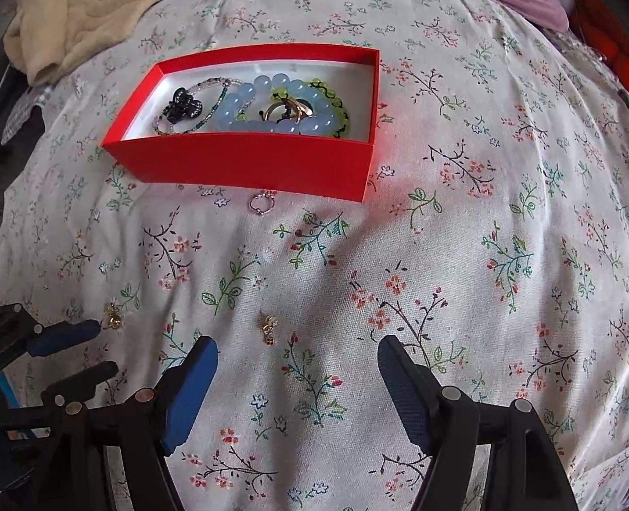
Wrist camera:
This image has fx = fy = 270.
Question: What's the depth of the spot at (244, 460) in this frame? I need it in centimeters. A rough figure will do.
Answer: 12

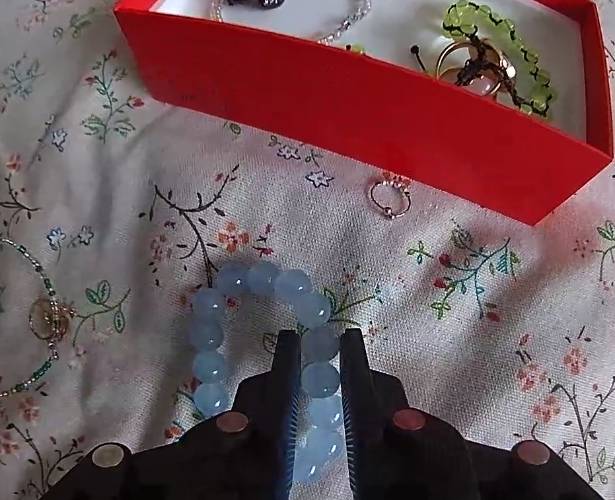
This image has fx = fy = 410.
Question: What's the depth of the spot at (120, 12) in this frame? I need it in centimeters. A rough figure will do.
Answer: 12

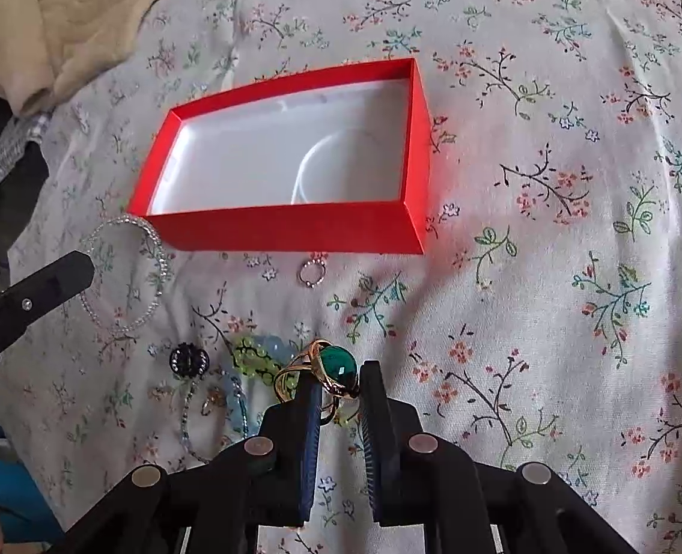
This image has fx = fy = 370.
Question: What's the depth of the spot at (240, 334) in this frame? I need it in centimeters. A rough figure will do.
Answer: 22

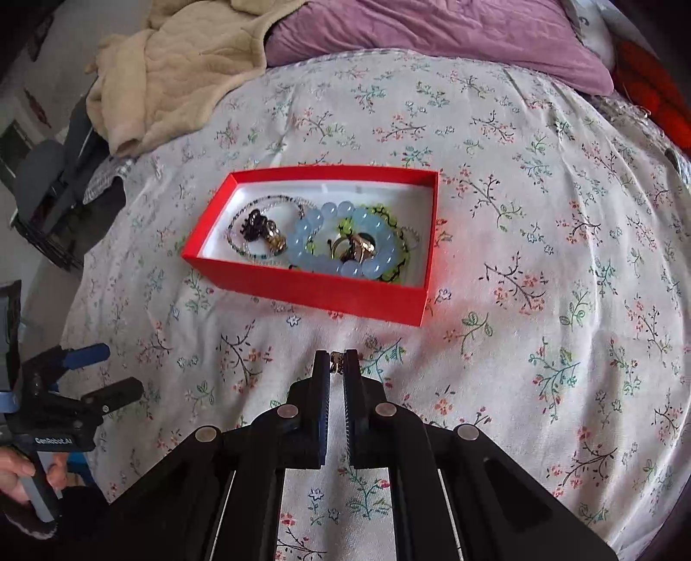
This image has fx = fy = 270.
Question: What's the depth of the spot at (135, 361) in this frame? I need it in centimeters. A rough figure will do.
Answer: 21

